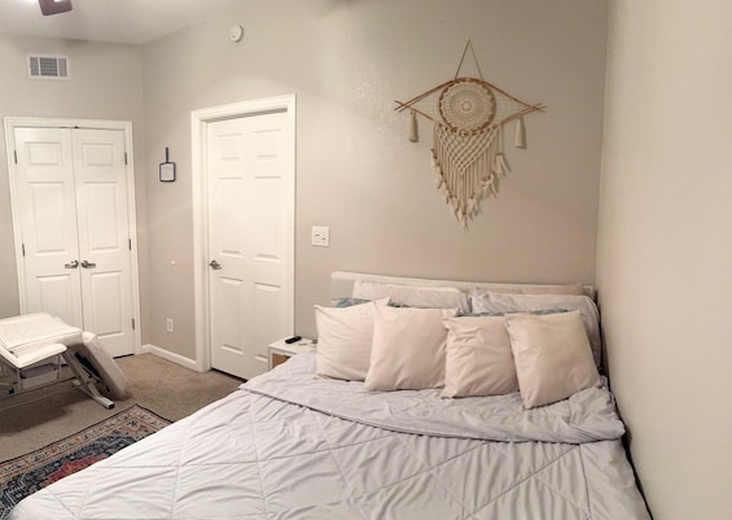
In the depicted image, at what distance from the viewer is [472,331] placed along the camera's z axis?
6.97 ft

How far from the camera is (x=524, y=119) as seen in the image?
257 centimetres

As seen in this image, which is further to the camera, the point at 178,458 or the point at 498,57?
the point at 498,57

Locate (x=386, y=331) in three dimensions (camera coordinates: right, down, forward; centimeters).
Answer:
(10, 33, 222)

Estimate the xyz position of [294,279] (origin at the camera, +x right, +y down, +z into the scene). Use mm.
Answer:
(-496, 136, 3353)

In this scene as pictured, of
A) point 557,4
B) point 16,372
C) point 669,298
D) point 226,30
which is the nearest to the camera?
point 669,298

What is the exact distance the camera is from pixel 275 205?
11.3ft

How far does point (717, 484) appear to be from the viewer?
99cm

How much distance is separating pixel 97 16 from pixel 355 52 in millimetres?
2007

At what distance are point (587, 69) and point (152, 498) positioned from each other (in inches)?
102

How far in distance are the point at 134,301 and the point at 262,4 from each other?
9.00ft

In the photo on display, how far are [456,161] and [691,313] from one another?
1.71 m

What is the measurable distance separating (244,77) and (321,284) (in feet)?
5.21

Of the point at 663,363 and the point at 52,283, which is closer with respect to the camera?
the point at 663,363

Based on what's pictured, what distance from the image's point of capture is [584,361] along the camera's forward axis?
203cm

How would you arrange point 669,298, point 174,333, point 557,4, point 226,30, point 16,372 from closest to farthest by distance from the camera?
point 669,298 < point 557,4 < point 16,372 < point 226,30 < point 174,333

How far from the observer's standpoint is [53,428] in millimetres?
2959

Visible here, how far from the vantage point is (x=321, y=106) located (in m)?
3.11

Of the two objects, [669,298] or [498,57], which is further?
[498,57]

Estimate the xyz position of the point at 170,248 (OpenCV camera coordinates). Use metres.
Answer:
(-1.67, -0.10, 4.10)

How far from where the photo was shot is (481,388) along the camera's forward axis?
6.69ft

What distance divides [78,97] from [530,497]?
432 centimetres

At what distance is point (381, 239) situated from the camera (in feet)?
9.83
